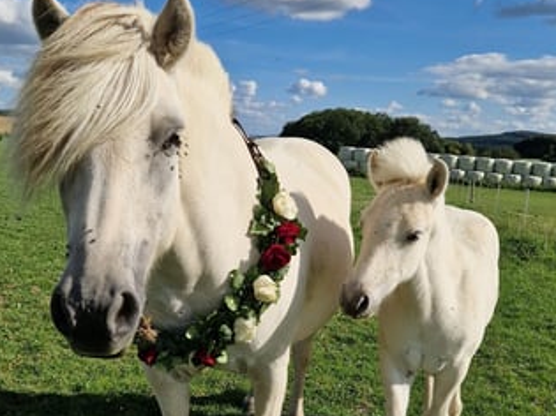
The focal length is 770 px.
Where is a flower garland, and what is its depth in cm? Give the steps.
Pixel: (240, 284)
Edges: (175, 369), (292, 196)
Size in the image = √((292 - 175)² + (369 - 196)²) = 209 px
Actual size ≈ 54.9 cm
Depth = focal length · actual size / size in the image = 770 · 54.9 / 209 = 202.3 cm
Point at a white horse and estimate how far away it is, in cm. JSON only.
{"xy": [180, 231], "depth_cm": 186.3}
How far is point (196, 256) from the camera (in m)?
1.92
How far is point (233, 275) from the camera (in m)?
2.00
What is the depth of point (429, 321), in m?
2.35
